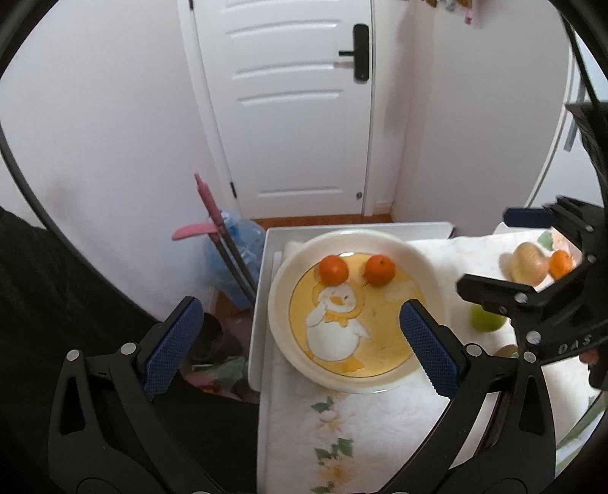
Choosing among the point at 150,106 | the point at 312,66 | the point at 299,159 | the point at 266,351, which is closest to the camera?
the point at 266,351

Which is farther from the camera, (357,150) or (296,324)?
(357,150)

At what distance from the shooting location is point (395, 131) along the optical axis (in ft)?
3.36

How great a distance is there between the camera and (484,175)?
0.51m

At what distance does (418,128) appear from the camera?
0.88 m

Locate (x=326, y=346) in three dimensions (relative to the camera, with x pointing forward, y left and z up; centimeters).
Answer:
(22.4, -2.6, -11.4)

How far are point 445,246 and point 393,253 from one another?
0.10 meters

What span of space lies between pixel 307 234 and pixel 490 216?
572 millimetres

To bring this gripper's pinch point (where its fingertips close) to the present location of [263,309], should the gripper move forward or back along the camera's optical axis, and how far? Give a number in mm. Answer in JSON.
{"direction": "forward", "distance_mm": 111}

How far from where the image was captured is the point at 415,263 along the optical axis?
26.7 cm

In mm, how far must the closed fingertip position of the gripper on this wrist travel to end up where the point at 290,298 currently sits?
134

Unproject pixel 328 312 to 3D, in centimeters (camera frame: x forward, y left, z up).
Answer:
(25.1, -3.0, -8.3)

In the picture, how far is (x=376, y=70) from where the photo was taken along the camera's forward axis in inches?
31.54

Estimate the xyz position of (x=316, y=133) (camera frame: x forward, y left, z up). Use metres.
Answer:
(1.055, -0.072, 0.508)

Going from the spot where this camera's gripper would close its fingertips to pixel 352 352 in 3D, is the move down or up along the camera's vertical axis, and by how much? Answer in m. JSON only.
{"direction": "down", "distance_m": 0.085}

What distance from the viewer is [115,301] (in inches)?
11.75

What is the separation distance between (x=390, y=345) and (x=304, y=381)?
0.323 ft

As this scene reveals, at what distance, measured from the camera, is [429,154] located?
0.83 meters

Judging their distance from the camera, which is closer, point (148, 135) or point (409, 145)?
point (148, 135)

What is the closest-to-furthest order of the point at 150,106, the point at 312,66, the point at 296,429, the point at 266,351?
the point at 296,429 < the point at 266,351 < the point at 150,106 < the point at 312,66

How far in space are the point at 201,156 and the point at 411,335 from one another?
1.15m

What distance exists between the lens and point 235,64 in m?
0.79

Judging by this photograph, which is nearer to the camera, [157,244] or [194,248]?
[157,244]

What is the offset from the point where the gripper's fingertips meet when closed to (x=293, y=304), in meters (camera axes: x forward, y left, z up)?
(0.126, 0.009, -0.041)

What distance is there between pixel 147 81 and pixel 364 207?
1.30m

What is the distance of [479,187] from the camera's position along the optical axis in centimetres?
54.2

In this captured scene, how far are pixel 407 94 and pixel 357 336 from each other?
1.11 meters
